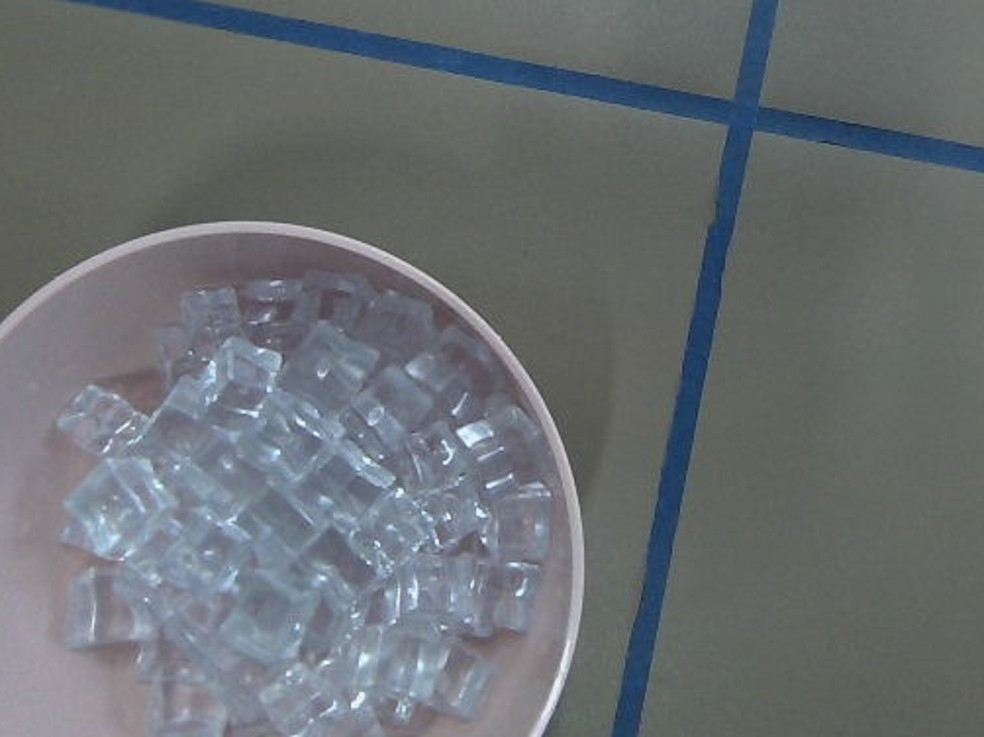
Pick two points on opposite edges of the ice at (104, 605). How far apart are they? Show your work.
Physical size ≈ 2.5 cm
Edge pixels: (100, 570), (109, 644)
Size in the image = √((109 - 100)² + (644 - 570)²) = 75 px
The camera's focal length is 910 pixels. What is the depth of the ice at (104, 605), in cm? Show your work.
Distance = focal length · physical size / size in the image = 910 · 2.5 / 75 = 30.3 cm
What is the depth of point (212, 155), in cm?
36.5
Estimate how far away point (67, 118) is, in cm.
36.6
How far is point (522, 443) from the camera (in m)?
0.302
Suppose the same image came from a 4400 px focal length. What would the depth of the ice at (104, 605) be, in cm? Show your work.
Distance = focal length · physical size / size in the image = 4400 · 2.5 / 75 = 146.7 cm
